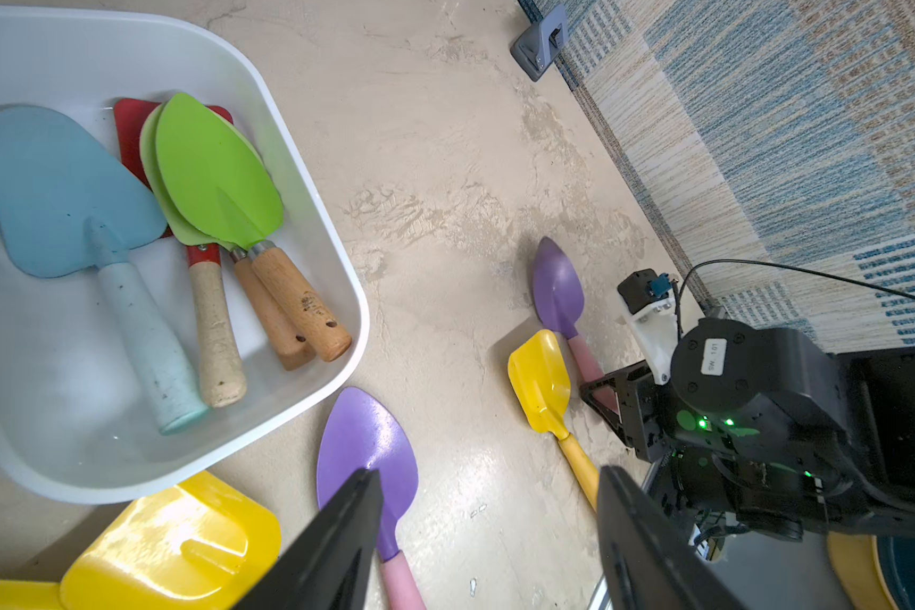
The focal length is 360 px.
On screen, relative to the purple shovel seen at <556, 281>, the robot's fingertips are lower.
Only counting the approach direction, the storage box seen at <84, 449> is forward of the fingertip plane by 7.3 cm.
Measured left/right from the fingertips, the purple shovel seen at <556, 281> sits 7.5 cm to the right.
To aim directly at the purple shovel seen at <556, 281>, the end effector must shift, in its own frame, down.
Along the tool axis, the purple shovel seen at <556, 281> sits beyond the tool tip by 30.5 cm.
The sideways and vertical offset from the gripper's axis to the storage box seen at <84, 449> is 22.3 cm to the left and 7.7 cm down.
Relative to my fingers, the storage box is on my left.
